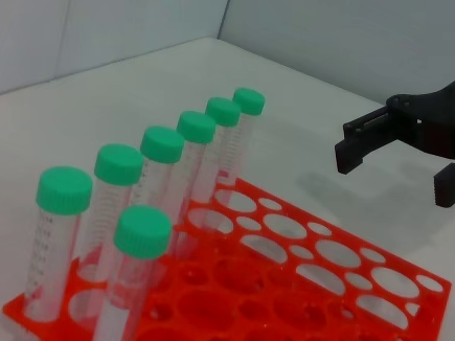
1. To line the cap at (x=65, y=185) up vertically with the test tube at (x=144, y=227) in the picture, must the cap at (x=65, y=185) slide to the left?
no
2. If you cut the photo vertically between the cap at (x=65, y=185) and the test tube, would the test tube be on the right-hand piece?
yes
